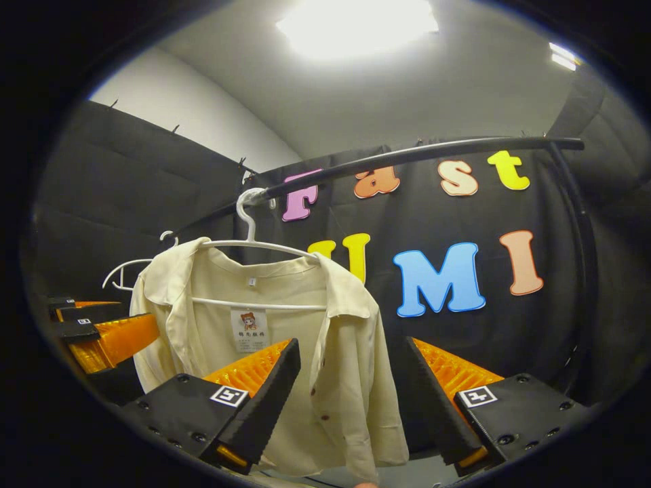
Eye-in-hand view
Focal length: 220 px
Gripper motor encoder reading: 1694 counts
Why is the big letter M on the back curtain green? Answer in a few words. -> It's actually blue, not green.
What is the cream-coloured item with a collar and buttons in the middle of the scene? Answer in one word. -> Shirt
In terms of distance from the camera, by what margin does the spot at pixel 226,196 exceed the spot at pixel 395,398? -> Depth difference is 100.9 cm.
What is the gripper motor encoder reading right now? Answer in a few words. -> 1694 counts
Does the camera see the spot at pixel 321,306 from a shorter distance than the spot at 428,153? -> no
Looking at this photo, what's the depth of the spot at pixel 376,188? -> 97.3 cm or so.
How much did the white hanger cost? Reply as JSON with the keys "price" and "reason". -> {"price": null, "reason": "The photo doesn't show what the hanger cost."}
